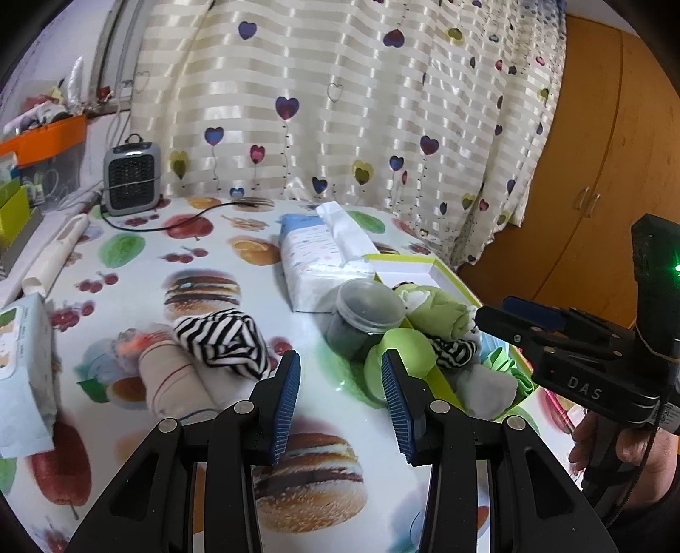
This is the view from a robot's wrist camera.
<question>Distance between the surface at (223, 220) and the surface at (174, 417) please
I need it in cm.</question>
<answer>~37.0 centimetres</answer>
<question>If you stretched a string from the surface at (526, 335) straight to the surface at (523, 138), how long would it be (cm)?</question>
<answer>My estimate is 99.5 centimetres.</answer>
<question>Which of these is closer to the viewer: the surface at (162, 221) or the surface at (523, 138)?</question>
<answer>The surface at (162, 221) is closest.</answer>
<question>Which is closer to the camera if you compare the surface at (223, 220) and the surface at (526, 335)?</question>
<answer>That's the surface at (526, 335).</answer>
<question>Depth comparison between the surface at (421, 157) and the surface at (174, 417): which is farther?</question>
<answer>The more distant is the surface at (421, 157).</answer>
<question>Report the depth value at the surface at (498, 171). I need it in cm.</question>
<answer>The depth is 79.0 centimetres.</answer>
